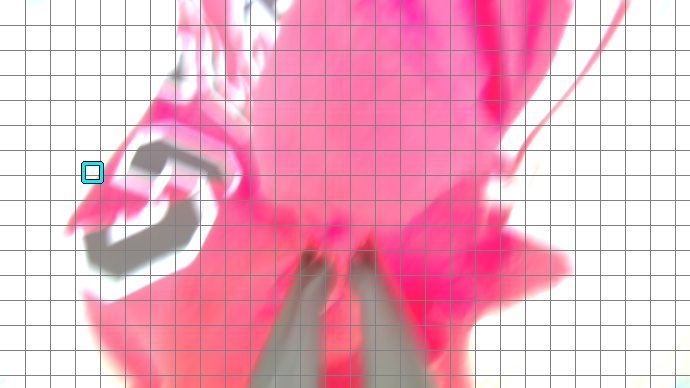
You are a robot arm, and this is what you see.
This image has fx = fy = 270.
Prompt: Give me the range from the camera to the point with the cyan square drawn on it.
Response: About 0.105 m.

